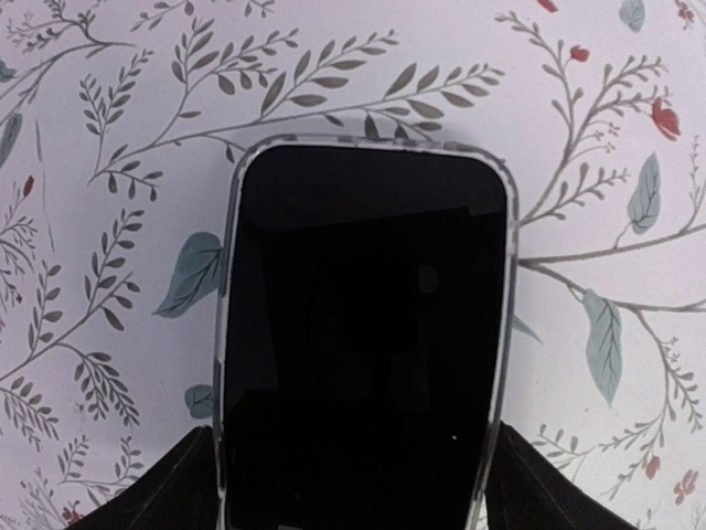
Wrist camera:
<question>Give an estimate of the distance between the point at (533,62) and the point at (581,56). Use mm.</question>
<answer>Measured in 3D, the distance from the point at (533,62) to the point at (581,56) is 22 mm.</answer>
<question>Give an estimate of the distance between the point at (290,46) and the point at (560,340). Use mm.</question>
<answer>Measured in 3D, the distance from the point at (290,46) to the point at (560,340) is 124 mm.</answer>
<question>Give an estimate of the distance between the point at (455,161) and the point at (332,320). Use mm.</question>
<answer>Measured in 3D, the distance from the point at (455,161) to the point at (332,320) is 50 mm.</answer>
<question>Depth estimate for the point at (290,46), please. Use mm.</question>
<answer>The point at (290,46) is at a depth of 106 mm.</answer>
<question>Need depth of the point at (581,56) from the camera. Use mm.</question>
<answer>As far as I can tell, the point at (581,56) is 102 mm from the camera.</answer>
